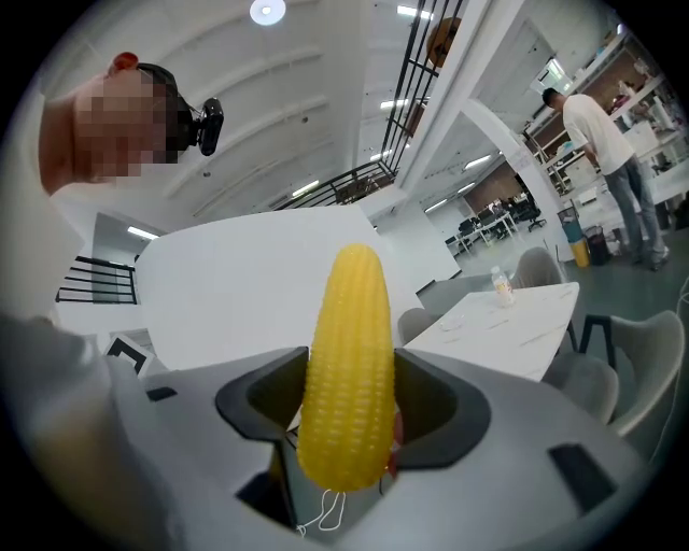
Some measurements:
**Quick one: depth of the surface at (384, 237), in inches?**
188.9 inches

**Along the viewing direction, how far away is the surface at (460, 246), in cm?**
535.9 centimetres

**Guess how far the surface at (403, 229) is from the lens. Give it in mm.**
4826 millimetres

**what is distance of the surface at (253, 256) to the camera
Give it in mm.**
1691 millimetres

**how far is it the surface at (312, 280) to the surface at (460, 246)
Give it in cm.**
596.0 centimetres

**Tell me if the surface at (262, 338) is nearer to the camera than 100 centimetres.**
nope

